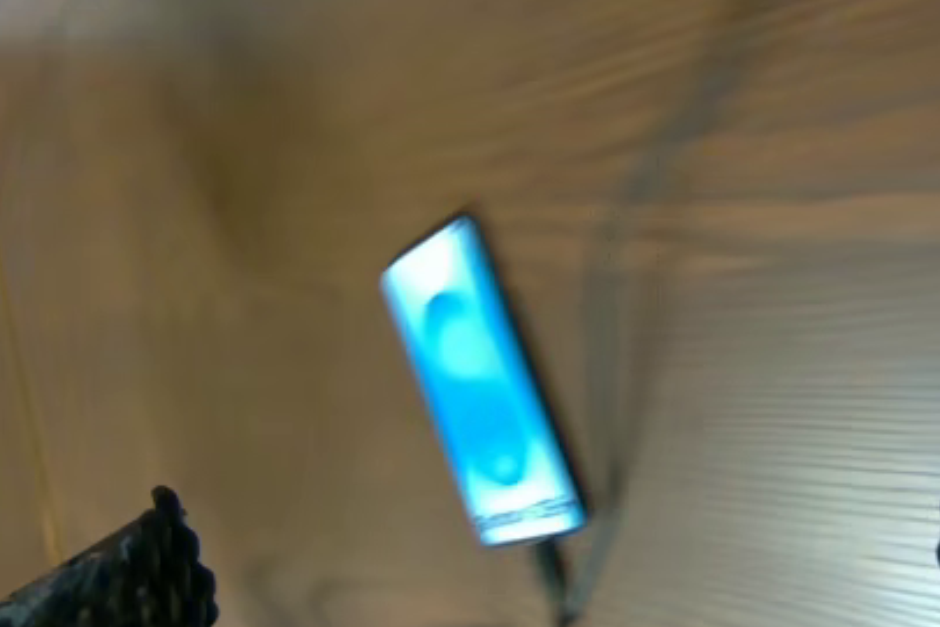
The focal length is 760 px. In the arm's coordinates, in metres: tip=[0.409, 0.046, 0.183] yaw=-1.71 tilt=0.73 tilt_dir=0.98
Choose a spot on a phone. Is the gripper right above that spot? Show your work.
Phone: at (449, 310)
Where the gripper would land: (925, 320)
Error right in the image ≈ -0.217 m
Error up in the image ≈ -0.021 m
Image right, in the arm's axes = (cos(yaw), sin(yaw)) = (cos(-1.71), sin(-1.71)) = (-0.139, -0.990)
Image up, in the arm's axes = (-sin(yaw), cos(yaw)) = (0.990, -0.139)
Move = error right × image right + error up × image up = -0.217 × (-0.139, -0.990) + (-0.021) × (0.990, -0.139) = (0.009, 0.218) m
Goal = tip + move = (0.409, 0.046) + (0.009, 0.218) = (0.418, 0.264) m
Distance to move = √(0.009² + 0.218²) = 0.218 m
Lined up (within 0.02 m)? 0.218 ≥ 0.02, so no
